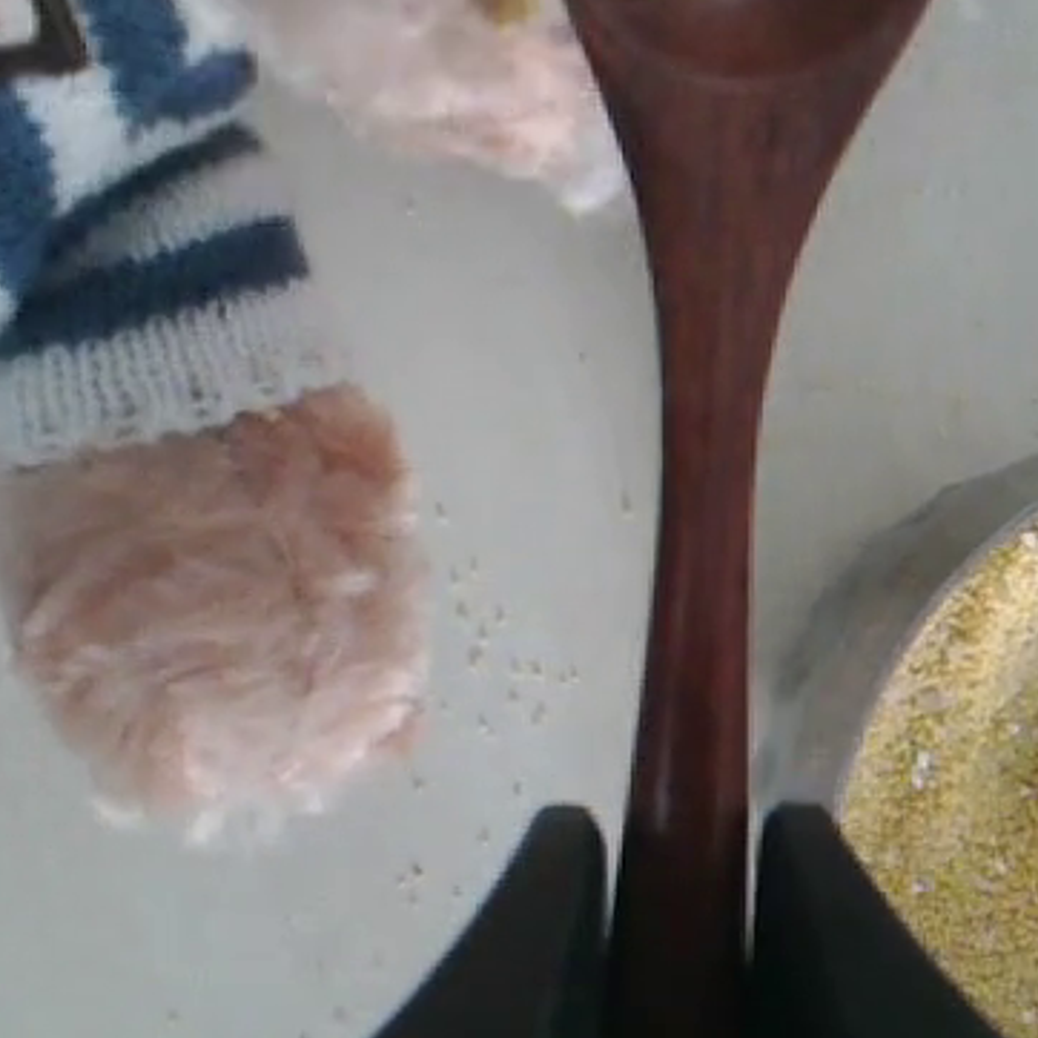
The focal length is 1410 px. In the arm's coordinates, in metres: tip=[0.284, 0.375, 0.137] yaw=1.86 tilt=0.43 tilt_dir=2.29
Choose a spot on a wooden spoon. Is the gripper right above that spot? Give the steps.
Wooden spoon: pixel (741, 70)
Spot straight below the gripper: (680, 908)
Error right in the image ≈ 0.007 m
Error up in the image ≈ 0.069 m
Image right, in the arm's axes = (cos(yaw), sin(yaw)) = (cos(1.86), sin(1.86)) = (-0.285, 0.958)
Image up, in the arm's axes = (-sin(yaw), cos(yaw)) = (-0.958, -0.285)
Move = error right × image right + error up × image up = 0.007 × (-0.285, 0.958) + 0.069 × (-0.958, -0.285) = (-0.068, -0.013) m
Goal = tip + move = (0.284, 0.375) + (-0.068, -0.013) = (0.216, 0.362) m
Distance to move = √((-0.068)² + (-0.013)²) = 0.069 m
Lined up (within 0.02 m)? 0.069 ≥ 0.02, so no
